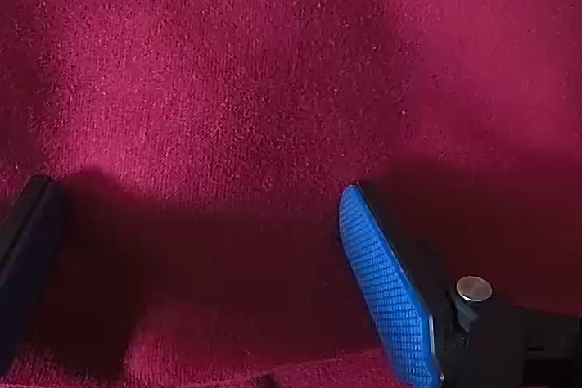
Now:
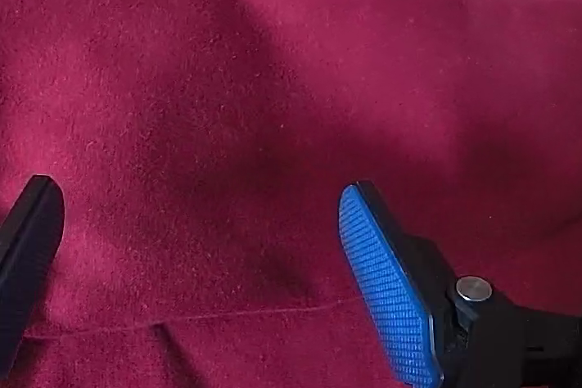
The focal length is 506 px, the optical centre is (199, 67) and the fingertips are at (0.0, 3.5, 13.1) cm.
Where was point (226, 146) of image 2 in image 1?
[342, 143]
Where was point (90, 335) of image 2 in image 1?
out of view
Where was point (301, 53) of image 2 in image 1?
[421, 22]
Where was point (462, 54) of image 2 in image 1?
out of view
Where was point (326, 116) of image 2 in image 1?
[451, 100]
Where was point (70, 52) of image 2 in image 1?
[140, 23]
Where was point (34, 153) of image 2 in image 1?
[98, 160]
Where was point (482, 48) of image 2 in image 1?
out of view
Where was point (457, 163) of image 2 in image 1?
out of view
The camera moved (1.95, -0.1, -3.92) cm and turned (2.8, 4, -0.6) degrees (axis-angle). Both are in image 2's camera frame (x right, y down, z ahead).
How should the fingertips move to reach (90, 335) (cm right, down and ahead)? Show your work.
Match in image 1: out of view, so can't triangulate
Depth by eye ≈ 13.7 cm
Right of the camera ≈ -3.3 cm
Down from the camera ≈ 8.2 cm
From the fingertips = (right, down, depth) - fingertips = (-3.3, 8.2, 13.7) - (0.0, 3.5, 13.1) = (-3.3, 4.7, 0.6) cm
Would the fingertips close on that exact spot? no
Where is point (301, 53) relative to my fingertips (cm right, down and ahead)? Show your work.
Match in image 1: (421, 22)
Lens distortion: too large to triangulate
Depth by eye ≈ 18.4 cm
Right of the camera = (x - centre x) * depth / focal length = (301 - 199) * 18.4 / 506 = 3.7 cm
Down from the camera = (y - centre y) * depth / focal length = (53 - 67) * 18.4 / 506 = -0.5 cm
From the fingertips = (right, down, depth) - fingertips = (3.7, -0.5, 18.4) - (0.0, 3.5, 13.1) = (3.7, -4.0, 5.3) cm
Would the fingertips close on that exact spot? no
